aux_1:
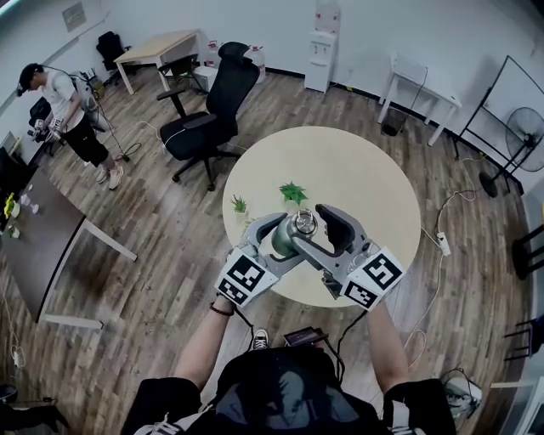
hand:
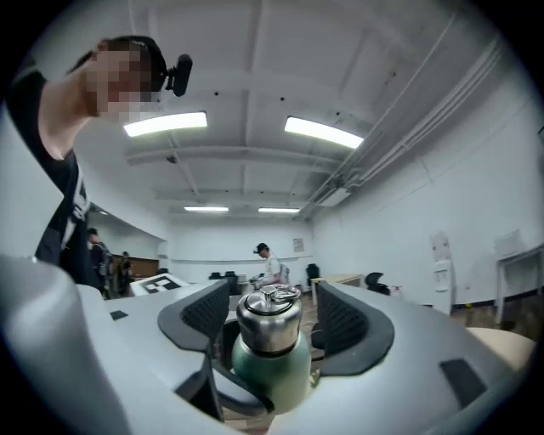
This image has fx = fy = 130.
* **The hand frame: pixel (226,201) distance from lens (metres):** 3.85
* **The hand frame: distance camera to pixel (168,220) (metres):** 4.28
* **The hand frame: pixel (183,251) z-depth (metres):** 4.21
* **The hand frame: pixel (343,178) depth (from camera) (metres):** 2.84
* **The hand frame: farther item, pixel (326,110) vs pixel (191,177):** pixel (191,177)
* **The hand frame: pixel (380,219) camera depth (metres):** 2.38
